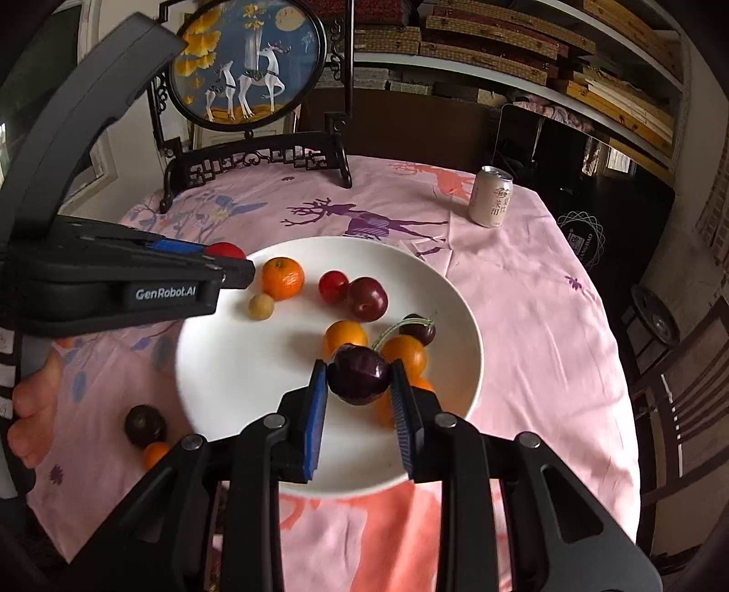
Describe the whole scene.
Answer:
A table with a pink, deer-patterned cloth holds a large white plate of small fruits, including orange citrus and dark and red round fruits. A black gripper holds a dark, shiny fruit over the plate, while another gripper marked GenRobot.AI reaches in from the left with a red fruit. Behind the plate are a drink can and a decorative framed panel showing white deer, with shelves of boxes in the background.
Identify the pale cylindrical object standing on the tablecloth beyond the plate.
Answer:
It is a drink can.
For this image, determine the depth of point x=462, y=492. Roughly is fine.
Answer:
Maybe 0.05 m.
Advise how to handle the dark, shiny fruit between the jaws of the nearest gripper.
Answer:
Grip it gently to avoid bruising.
